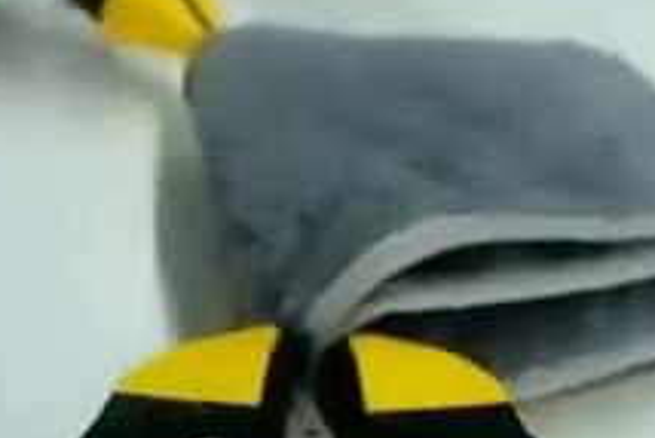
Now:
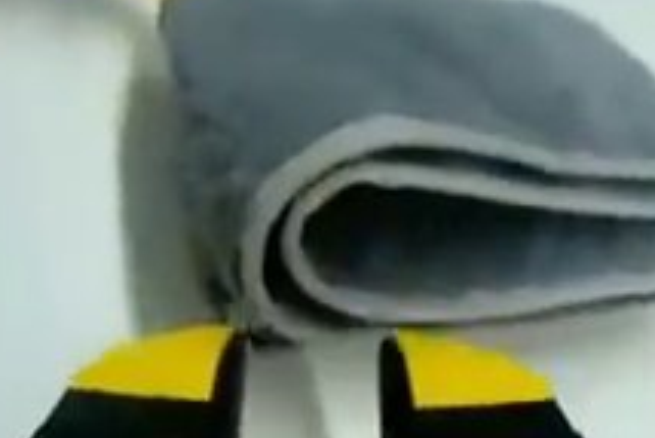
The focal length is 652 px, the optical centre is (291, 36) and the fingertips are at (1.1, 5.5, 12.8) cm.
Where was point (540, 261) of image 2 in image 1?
[596, 327]
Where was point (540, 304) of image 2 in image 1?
[600, 372]
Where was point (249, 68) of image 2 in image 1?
[283, 144]
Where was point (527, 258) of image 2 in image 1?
[584, 325]
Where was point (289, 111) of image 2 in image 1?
[328, 189]
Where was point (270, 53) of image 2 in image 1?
[303, 126]
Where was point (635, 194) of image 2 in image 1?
out of view
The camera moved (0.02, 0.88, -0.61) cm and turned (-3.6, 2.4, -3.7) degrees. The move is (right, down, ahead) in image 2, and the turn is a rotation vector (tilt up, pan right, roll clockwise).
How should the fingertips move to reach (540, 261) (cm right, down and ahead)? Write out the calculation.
Match in image 1: (596, 327)
Lens distortion: too large to triangulate
Depth by eye ≈ 16.8 cm
Right of the camera ≈ 7.1 cm
Down from the camera ≈ 6.4 cm
From the fingertips = (right, down, depth) − fingertips = (7.1, 6.4, 16.8) − (1.1, 5.5, 12.8) = (6.0, 0.9, 4.0) cm
Would the fingertips close on that exact spot? no
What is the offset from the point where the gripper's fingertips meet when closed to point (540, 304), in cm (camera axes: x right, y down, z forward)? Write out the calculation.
Match in image 1: (600, 372)
Lens distortion: too large to triangulate
Depth by eye ≈ 16.2 cm
Right of the camera ≈ 7.0 cm
Down from the camera ≈ 7.5 cm
From the fingertips = (right, down, depth) − fingertips = (7.0, 7.5, 16.2) − (1.1, 5.5, 12.8) = (5.9, 2.0, 3.4) cm
Would the fingertips close on that exact spot? no
